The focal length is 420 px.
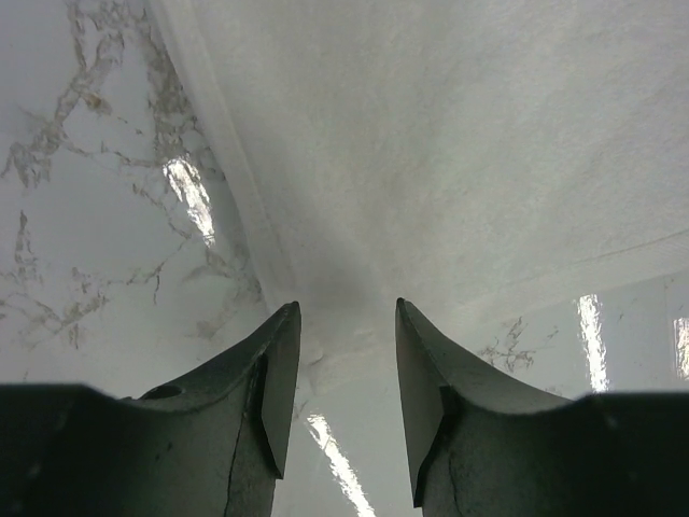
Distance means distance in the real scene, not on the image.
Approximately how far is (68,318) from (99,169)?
58 millimetres

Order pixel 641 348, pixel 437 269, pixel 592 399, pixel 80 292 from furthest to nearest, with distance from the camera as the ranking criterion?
pixel 641 348 → pixel 437 269 → pixel 80 292 → pixel 592 399

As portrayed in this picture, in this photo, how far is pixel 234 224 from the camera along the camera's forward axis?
158 mm

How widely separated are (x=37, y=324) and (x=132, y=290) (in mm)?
37

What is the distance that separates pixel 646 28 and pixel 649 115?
34 millimetres

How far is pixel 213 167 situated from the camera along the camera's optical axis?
15.0cm

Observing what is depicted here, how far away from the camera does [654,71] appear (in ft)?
0.547

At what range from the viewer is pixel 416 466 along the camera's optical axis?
0.103m

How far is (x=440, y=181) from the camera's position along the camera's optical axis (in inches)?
6.63

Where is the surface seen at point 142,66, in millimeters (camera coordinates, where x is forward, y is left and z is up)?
(136, 68, 63)

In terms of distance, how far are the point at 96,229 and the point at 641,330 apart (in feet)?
0.837

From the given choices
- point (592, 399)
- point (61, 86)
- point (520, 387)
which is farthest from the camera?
point (61, 86)

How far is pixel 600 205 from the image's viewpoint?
18.7 cm

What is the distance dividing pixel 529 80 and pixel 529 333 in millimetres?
114

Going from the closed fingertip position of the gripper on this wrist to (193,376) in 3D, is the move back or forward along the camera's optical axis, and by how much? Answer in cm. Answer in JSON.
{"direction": "back", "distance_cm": 6.5}

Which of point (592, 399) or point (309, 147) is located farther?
point (309, 147)

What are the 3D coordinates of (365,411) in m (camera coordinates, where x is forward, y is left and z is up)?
(0.199, -0.007, -0.072)

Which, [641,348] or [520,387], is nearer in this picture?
[520,387]

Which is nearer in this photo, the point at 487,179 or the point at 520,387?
the point at 520,387

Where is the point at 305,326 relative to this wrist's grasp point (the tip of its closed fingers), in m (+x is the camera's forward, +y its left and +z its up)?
(0.029, 0.018, -0.009)

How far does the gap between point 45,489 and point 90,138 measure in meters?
0.138

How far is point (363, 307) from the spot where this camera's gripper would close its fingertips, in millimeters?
32

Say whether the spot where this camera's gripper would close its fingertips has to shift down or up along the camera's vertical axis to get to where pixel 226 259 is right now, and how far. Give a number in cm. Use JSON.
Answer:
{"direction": "up", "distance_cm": 1.9}

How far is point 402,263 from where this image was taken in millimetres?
177

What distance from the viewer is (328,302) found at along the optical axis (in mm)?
176

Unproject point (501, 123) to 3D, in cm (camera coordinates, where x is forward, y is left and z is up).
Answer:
(16.5, -5.9, 5.4)

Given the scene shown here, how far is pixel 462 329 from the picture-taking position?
0.194 m
